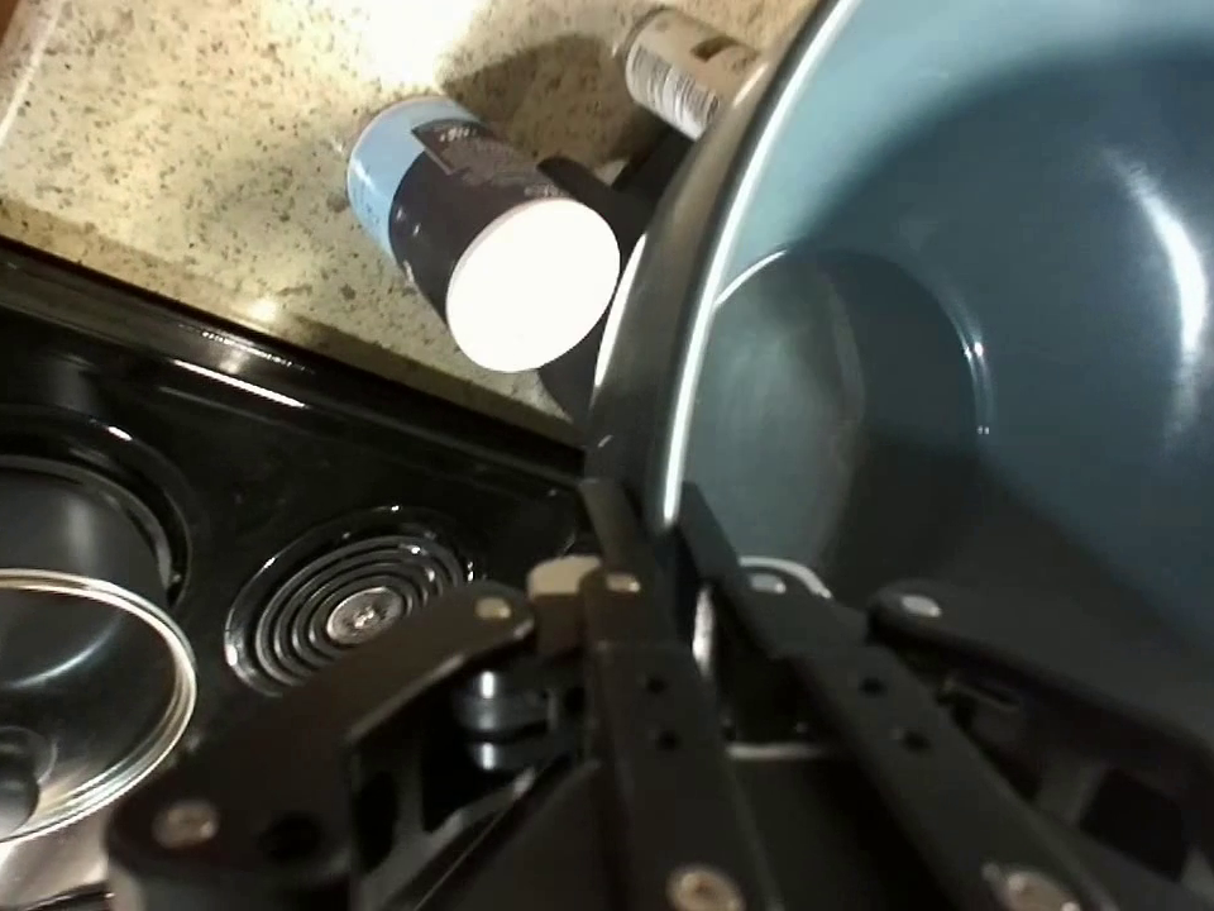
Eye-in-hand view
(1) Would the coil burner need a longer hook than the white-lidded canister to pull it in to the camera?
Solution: Yes.
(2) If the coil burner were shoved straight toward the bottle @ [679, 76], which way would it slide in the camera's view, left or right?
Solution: Right.
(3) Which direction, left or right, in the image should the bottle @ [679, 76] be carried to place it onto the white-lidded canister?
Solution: Left.
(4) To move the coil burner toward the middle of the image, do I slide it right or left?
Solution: Right.
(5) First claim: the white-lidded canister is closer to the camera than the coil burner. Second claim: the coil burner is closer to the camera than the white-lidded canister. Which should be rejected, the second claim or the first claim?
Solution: The second claim.
